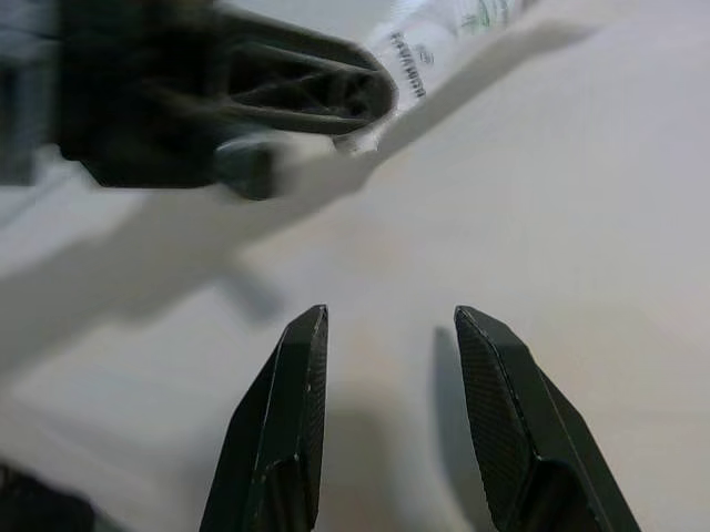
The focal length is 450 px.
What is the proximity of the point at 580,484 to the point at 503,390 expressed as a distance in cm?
1.8

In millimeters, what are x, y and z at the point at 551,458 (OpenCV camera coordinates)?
(29, 29, 65)

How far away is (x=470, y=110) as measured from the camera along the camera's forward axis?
0.21 metres

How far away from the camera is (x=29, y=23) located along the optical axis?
0.09 m

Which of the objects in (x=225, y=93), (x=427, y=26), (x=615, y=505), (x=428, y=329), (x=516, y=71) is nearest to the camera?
(x=615, y=505)

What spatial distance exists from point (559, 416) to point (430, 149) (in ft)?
0.48

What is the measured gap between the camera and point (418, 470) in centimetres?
10.7

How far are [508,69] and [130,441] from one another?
0.733 feet

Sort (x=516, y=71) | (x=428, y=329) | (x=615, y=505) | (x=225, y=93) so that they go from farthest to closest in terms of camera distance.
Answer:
(x=516, y=71) → (x=428, y=329) → (x=225, y=93) → (x=615, y=505)

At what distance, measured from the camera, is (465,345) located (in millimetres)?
102

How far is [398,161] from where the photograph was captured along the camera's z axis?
0.20 metres

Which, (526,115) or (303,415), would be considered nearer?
(303,415)

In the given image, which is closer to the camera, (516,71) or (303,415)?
(303,415)

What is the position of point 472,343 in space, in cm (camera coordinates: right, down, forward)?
(2.5, 1.8, 9.6)

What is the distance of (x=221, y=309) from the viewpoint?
17.2 centimetres

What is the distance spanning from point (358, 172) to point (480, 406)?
136mm

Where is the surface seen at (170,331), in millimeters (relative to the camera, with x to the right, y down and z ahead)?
(-70, 28, 173)

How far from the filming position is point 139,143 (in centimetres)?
10.3

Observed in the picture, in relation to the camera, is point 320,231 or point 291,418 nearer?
point 291,418

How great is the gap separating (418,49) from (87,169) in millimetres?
122

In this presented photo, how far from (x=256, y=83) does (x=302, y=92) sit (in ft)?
0.04

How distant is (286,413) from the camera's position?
0.07m

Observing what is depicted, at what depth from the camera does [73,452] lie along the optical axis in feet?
0.53
